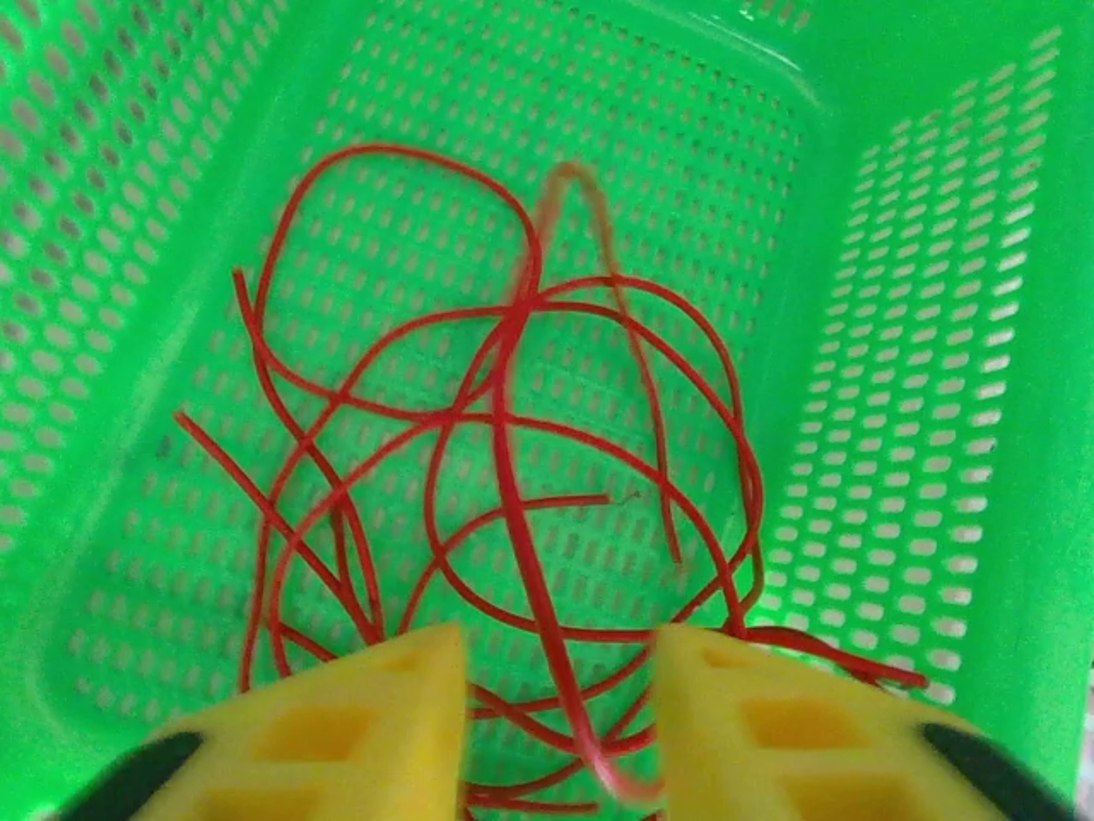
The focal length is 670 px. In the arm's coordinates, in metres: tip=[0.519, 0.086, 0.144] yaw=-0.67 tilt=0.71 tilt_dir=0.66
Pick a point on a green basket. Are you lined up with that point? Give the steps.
Green basket: at (889, 341)
Where the gripper would land if it went straight down: (482, 611)
Error right in the picture ≈ 0.117 m
Error up in the picture ≈ 0.078 m
Picture right, in the arm's axes = (cos(yaw), sin(yaw)) = (cos(-0.67), sin(-0.67)) = (0.784, -0.621)
Picture up, in the arm's axes = (-sin(yaw), cos(yaw)) = (0.621, 0.784)
Move = error right · picture right + error up · picture up = 0.117 · (0.784, -0.621) + 0.078 · (0.621, 0.784) = (0.140, -0.012) m
Target = tip + move = (0.519, 0.086) + (0.140, -0.012) = (0.659, 0.074) m
Length of the move = √(0.140² + (-0.012)²) = 0.141 m
Lined up (within 0.02 m)? 0.141 ≥ 0.02, so no
